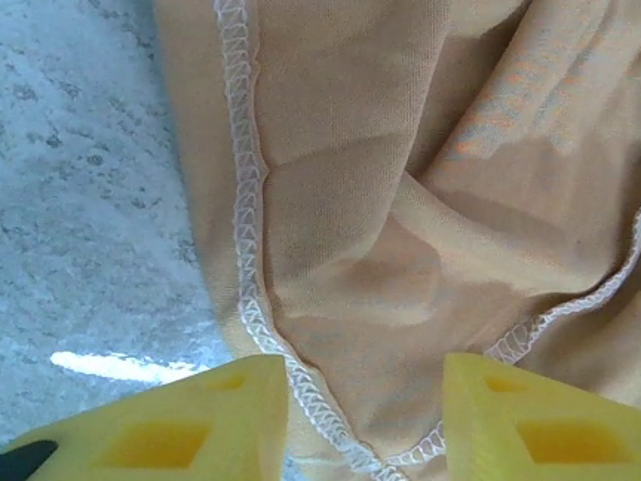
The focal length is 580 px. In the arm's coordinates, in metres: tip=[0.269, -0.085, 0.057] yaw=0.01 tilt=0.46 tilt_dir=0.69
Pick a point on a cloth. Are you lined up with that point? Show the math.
Cloth: pixel (491, 66)
Going straight down, the gripper lands at: (304, 304)
Gap right in the picture ≈ 0.050 m
Gap up in the picture ≈ 0.051 m
Picture right, in the arm's axes = (cos(yaw), sin(yaw)) = (cos(0.01), sin(0.01)) = (1.000, 0.010)
Picture up, in the arm's axes = (-sin(yaw), cos(yaw)) = (-0.010, 1.000)
Move = gap right · picture right + gap up · picture up = 0.050 · (1.000, 0.010) + 0.051 · (-0.010, 1.000) = (0.049, 0.051) m
Target = tip + move = (0.269, -0.085) + (0.049, 0.051) = (0.318, -0.034) m
Distance to move = √(0.049² + 0.051²) = 0.071 m
Lined up (within 0.02 m)? 0.071 ≥ 0.02, so no
